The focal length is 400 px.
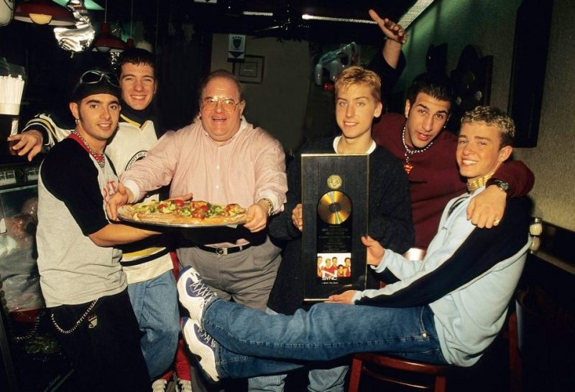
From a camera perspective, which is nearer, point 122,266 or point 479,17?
point 122,266

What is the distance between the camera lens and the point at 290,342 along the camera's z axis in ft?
5.82

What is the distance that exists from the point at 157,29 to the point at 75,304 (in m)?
6.06

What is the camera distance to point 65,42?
4434 mm

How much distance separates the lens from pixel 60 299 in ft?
5.72

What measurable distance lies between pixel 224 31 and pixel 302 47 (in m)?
1.65

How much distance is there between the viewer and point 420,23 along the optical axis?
6609mm

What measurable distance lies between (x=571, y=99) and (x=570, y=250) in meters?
0.96

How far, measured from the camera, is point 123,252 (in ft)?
7.02

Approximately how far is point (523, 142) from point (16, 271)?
3.29 metres

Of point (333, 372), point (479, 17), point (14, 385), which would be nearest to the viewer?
point (14, 385)

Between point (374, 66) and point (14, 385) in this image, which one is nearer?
point (14, 385)

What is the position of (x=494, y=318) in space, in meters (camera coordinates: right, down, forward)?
(0.84, 0.49, 1.63)

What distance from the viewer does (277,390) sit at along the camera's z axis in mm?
2037

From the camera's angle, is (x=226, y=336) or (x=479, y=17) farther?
(x=479, y=17)

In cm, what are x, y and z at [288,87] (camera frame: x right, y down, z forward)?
(2, -233, 862)

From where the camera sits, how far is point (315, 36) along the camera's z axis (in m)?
8.24

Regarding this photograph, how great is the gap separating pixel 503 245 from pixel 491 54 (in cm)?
306

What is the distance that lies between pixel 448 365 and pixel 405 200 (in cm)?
73

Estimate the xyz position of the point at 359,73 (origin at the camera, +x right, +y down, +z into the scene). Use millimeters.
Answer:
(333, -571, 1882)

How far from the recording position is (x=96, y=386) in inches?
72.2

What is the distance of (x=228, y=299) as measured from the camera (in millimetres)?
2393

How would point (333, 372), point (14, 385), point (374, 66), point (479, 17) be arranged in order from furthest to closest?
point (479, 17)
point (374, 66)
point (333, 372)
point (14, 385)
